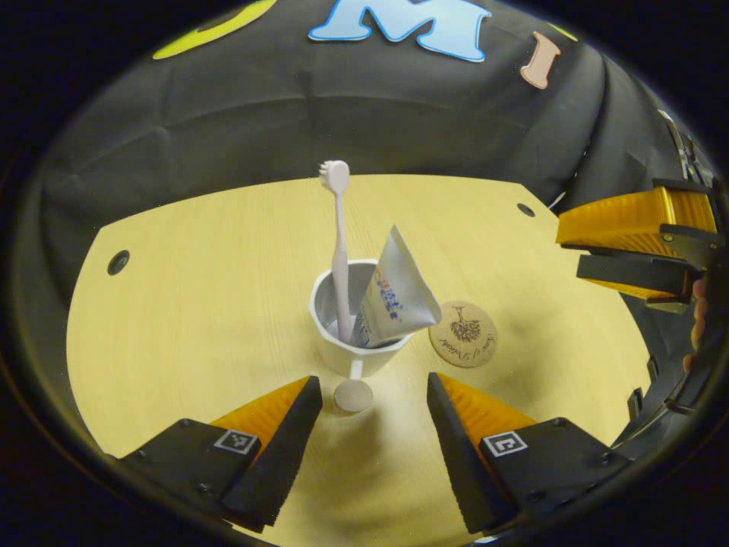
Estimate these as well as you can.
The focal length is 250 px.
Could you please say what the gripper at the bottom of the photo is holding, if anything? Nothing at the moment.
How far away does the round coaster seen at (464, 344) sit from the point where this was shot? 22.8 centimetres
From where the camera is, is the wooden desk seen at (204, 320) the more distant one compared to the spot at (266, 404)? Yes
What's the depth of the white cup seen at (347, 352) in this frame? 13.4 centimetres
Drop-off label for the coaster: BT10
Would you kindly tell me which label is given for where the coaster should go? The coaster should go to the place labelled BT10.
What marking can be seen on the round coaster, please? It has a dark tree-like design with curved lettering below it.
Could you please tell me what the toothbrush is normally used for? It is normally used for cleaning teeth.
